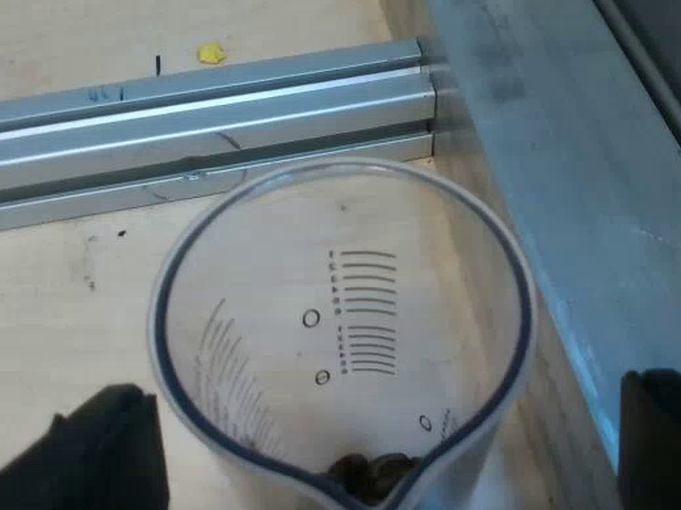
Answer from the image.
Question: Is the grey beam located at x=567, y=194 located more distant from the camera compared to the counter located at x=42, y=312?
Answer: no

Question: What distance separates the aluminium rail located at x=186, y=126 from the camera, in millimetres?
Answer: Close to 252 millimetres.

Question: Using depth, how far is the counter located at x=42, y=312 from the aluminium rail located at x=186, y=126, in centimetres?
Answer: Approximately 7.2 centimetres.

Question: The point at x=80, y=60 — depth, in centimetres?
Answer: I'd say 32.0 centimetres.

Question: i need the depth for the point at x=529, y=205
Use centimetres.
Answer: The depth is 19.9 centimetres.

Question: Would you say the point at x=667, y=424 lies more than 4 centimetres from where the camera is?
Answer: yes

